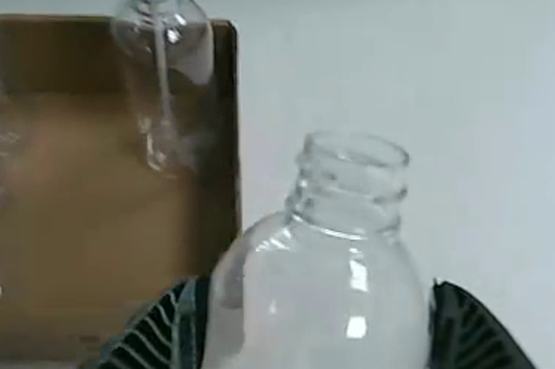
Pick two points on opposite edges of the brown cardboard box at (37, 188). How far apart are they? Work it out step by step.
Real size: about 15.8 cm
Edge pixels: (37, 17), (37, 359)
Size in pixels = 359 - 17 = 342 px
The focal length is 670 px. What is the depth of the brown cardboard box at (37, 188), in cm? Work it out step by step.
Depth = focal length * real size / size in pixels = 670 * 15.8 / 342 = 31.0 cm
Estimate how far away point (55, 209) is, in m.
0.334
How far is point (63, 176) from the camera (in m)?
0.343
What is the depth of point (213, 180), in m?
0.353
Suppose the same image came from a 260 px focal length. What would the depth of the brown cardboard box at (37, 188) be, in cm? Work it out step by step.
Depth = focal length * real size / size in pixels = 260 * 15.8 / 342 = 12.0 cm
